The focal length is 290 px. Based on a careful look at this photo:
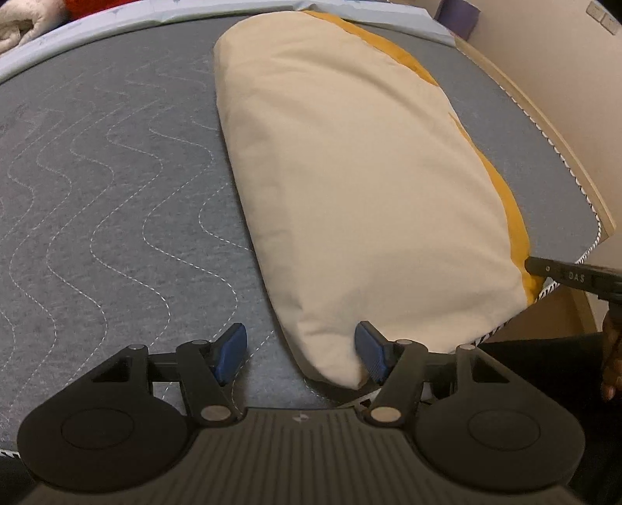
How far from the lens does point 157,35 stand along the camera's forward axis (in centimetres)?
39.9

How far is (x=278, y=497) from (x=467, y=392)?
0.181 feet

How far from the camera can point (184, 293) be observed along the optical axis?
203 millimetres

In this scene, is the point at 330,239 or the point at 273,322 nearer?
the point at 330,239

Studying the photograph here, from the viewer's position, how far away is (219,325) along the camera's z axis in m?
0.200

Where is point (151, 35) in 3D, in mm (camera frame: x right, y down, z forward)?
(-310, -458, 400)

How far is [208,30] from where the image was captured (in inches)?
16.83

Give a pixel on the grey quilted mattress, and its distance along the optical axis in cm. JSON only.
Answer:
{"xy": [116, 175], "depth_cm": 24.0}

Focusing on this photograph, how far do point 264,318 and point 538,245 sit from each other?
407 mm

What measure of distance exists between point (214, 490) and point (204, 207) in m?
0.227

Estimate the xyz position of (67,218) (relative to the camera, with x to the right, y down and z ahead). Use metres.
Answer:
(-0.227, -0.038, 0.210)

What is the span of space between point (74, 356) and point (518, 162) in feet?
2.335

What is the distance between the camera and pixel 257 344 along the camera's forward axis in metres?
0.200

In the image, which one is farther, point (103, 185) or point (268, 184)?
point (103, 185)

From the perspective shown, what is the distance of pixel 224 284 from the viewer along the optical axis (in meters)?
0.213

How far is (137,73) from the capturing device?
32.6 cm

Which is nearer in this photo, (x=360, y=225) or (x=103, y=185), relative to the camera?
(x=360, y=225)

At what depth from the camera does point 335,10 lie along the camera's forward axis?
23.15 inches
